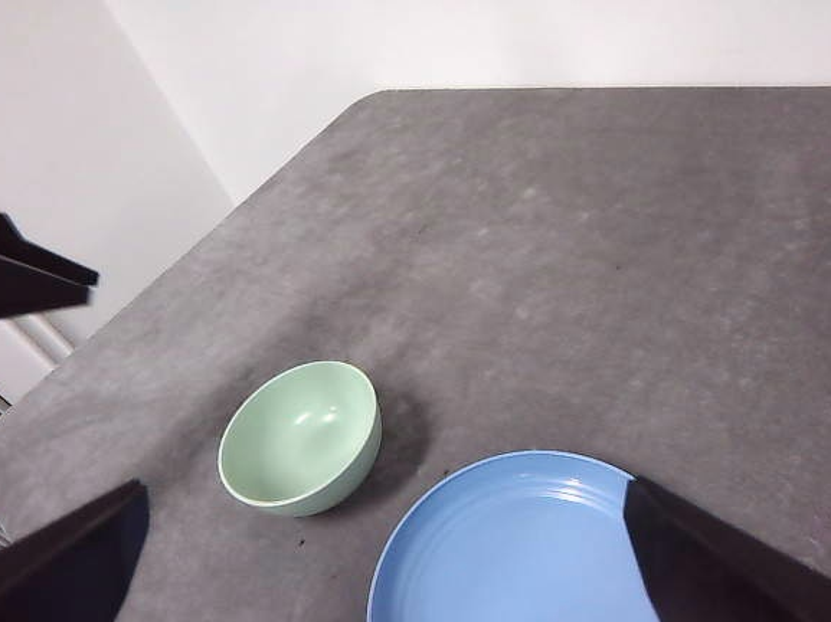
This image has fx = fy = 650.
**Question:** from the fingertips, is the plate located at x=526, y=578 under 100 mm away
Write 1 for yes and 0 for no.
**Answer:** 0

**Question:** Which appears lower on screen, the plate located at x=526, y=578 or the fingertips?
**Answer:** the plate located at x=526, y=578

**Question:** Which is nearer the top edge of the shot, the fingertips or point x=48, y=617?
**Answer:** the fingertips

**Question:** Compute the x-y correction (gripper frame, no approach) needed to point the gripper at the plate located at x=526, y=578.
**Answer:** right by 87 mm; down by 212 mm

